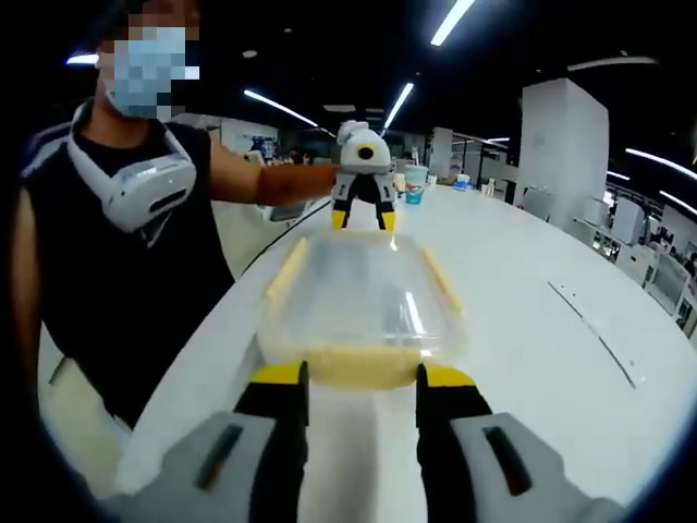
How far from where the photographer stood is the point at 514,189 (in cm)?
295.0

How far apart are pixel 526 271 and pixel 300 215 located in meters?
1.65

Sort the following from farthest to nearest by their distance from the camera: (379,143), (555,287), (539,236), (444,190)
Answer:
(444,190), (539,236), (555,287), (379,143)

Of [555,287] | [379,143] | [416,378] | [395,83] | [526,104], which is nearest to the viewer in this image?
[416,378]

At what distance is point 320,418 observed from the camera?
14.7 centimetres

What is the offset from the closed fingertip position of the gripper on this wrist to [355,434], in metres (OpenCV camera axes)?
(-0.015, 0.071, 0.009)

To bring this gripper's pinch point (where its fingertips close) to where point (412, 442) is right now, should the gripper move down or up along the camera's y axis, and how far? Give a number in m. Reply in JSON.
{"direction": "down", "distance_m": 0.077}

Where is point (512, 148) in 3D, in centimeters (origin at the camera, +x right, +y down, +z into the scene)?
(257.4, -197.5, 290.0)

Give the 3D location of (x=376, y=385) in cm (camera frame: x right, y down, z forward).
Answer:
(0.8, 6.6, 11.4)

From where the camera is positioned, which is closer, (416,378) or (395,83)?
(416,378)

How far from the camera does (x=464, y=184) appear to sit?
5.266ft

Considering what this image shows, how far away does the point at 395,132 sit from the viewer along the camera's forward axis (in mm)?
5673

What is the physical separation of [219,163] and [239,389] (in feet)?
1.31

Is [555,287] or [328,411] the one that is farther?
[555,287]

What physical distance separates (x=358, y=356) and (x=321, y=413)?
85 millimetres

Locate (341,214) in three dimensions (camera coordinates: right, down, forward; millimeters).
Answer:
(-27, -71, 317)

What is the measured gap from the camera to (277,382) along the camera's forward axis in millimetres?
85

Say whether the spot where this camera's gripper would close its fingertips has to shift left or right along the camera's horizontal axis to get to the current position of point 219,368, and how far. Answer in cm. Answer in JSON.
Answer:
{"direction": "left", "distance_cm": 14.8}

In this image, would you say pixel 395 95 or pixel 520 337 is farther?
pixel 395 95

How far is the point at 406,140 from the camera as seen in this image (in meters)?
5.76

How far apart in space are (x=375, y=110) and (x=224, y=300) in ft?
21.50

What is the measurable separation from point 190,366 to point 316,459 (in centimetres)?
15.4

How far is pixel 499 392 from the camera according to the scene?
0.16 meters

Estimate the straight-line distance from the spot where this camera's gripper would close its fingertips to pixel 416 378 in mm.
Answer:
26

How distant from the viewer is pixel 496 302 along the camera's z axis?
0.30 metres

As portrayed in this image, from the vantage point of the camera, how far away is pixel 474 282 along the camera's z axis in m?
0.35

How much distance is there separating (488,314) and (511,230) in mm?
589
